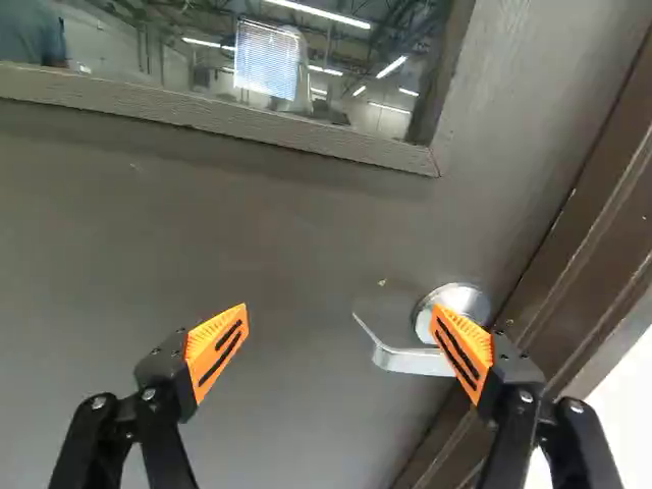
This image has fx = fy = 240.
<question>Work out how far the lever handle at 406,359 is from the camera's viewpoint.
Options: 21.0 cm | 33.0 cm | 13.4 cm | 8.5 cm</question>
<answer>21.0 cm</answer>
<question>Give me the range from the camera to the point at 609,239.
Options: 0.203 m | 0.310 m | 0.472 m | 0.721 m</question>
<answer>0.203 m</answer>
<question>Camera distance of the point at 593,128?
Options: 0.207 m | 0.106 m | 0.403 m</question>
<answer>0.207 m</answer>
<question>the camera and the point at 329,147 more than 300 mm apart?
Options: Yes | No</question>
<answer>No</answer>
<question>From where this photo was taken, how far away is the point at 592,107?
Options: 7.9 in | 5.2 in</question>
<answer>7.9 in</answer>
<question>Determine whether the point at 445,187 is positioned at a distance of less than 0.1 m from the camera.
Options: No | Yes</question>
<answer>No</answer>
